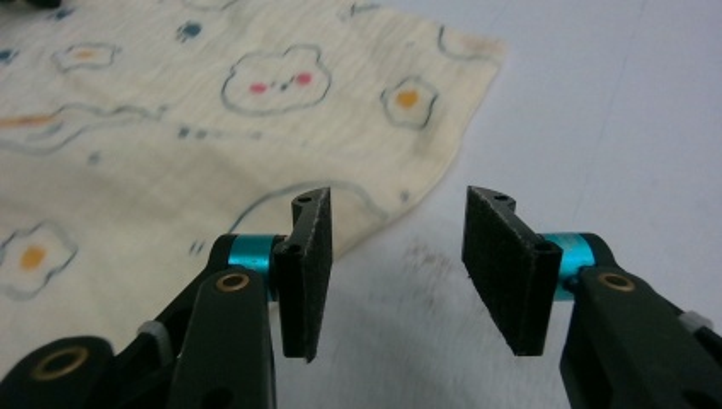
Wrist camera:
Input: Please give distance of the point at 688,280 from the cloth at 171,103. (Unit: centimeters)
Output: about 22.7 cm
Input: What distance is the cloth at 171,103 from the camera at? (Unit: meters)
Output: about 0.180 m
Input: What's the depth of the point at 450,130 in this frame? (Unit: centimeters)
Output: about 16.8 cm
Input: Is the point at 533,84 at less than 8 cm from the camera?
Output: nope
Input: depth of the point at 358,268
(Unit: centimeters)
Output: about 13.3 cm
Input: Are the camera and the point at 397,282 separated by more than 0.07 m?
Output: yep
